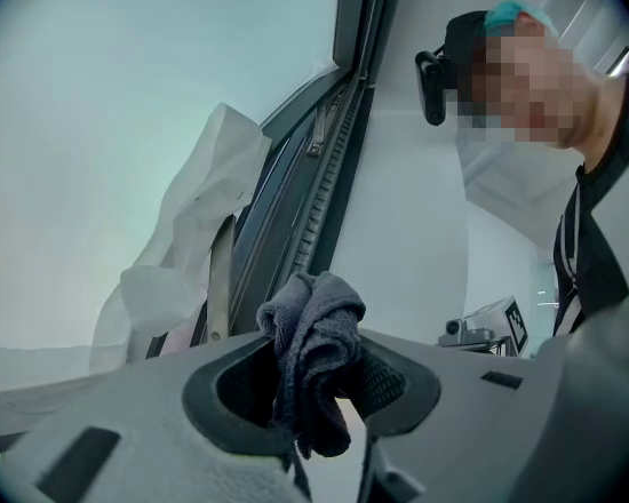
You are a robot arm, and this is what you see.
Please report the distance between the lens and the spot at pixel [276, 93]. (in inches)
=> 8.9
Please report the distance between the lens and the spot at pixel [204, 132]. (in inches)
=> 5.8
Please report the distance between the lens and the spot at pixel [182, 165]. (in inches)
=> 5.6
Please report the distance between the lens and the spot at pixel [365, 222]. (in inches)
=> 10.8
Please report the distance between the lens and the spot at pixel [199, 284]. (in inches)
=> 6.0
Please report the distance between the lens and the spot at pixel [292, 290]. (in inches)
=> 3.8
